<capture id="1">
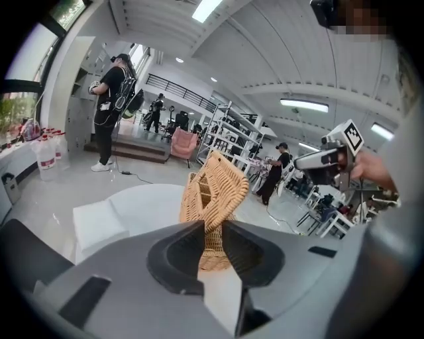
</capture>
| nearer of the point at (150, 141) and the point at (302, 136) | the point at (150, 141) |
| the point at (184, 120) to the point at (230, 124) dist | 1.76 m |
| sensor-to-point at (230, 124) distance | 2.72 m |
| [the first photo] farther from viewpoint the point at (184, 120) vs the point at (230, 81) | the point at (184, 120) |
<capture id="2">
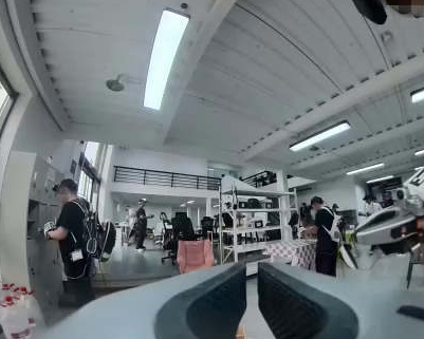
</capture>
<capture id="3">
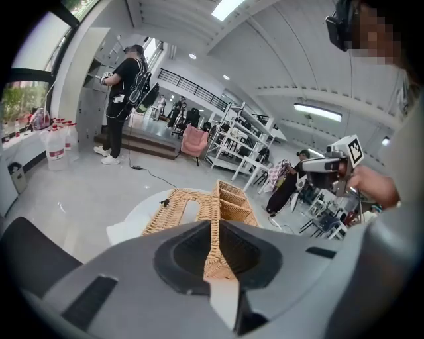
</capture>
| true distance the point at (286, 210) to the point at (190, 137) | 3.47 m |
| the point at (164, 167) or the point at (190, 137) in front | the point at (164, 167) |
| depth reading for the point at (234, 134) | 2.79 m |
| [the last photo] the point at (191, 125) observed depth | 2.59 m |
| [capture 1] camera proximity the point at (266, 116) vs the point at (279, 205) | the point at (279, 205) |
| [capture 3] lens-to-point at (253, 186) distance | 3.17 m |
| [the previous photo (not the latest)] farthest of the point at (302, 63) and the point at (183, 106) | the point at (183, 106) |
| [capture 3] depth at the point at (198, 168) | 2.34 m |
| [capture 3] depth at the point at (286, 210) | 2.44 m |
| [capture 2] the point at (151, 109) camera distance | 2.49 m |
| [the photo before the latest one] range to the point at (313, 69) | 1.48 m |
